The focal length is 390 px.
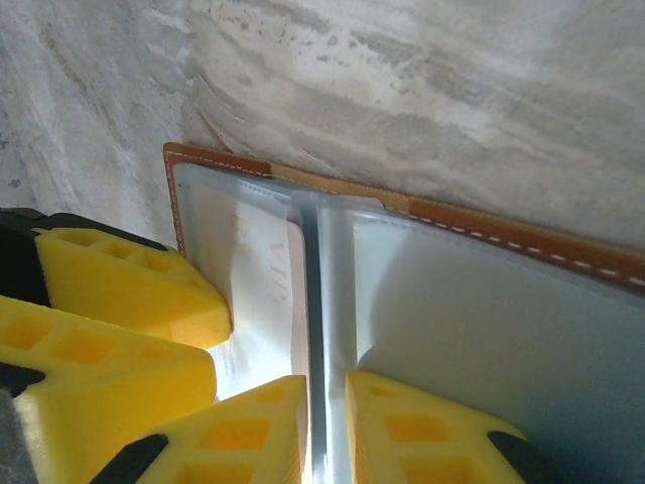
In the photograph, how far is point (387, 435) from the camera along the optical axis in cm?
6.4

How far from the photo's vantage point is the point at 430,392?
7.7cm

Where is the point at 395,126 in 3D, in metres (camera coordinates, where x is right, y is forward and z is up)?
(0.013, 0.070, 0.021)

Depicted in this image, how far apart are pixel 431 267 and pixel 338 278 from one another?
0.074ft

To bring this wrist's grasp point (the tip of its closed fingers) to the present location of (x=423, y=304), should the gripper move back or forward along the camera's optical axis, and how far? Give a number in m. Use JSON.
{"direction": "back", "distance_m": 0.021}

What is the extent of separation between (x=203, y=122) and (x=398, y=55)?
7.5cm

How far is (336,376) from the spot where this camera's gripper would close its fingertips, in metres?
0.004

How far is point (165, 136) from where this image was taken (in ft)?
0.478

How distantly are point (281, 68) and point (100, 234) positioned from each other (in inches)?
3.45

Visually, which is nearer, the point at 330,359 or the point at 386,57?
the point at 386,57

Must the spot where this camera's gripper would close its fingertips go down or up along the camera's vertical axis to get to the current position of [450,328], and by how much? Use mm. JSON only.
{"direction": "up", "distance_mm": 20}

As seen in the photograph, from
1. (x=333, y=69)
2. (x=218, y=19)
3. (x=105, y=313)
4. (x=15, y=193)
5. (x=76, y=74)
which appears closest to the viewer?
(x=333, y=69)

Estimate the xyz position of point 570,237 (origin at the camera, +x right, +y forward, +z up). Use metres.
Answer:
(0.034, 0.054, 0.001)

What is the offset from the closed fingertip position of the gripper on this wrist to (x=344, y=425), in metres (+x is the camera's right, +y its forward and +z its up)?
(0.004, 0.004, -0.010)

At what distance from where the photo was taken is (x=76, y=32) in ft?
0.612

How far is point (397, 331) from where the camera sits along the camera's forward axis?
79 mm

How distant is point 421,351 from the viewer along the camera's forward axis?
0.248 feet

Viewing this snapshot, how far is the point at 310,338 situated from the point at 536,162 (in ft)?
0.208

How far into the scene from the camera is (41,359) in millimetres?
76

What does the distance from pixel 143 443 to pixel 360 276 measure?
48 millimetres

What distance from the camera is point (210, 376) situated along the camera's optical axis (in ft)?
0.317

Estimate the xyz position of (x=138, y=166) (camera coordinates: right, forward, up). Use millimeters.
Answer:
(-84, 178, 34)

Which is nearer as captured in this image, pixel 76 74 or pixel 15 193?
pixel 76 74

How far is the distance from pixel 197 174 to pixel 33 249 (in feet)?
0.175

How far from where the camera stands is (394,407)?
0.237ft

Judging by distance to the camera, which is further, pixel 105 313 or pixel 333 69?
pixel 105 313

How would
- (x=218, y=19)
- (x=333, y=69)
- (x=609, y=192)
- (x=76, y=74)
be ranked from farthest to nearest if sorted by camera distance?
(x=76, y=74)
(x=218, y=19)
(x=333, y=69)
(x=609, y=192)
